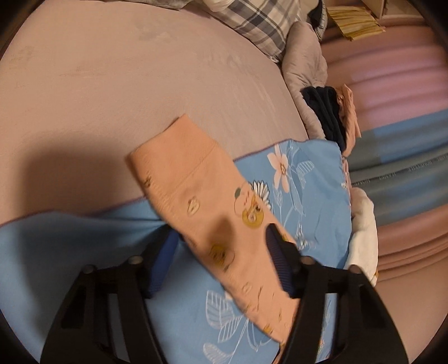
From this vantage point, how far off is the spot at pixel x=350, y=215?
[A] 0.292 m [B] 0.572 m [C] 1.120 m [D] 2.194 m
[B]
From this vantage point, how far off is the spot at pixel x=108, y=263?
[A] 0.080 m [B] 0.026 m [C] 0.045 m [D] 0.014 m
[A]
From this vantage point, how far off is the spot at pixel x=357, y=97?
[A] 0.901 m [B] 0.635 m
[A]
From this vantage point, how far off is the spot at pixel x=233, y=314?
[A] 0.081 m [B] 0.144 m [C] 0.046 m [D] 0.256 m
[B]
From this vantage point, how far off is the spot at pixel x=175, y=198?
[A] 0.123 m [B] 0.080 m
[A]
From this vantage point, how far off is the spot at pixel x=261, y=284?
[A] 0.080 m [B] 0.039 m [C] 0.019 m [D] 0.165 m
[D]
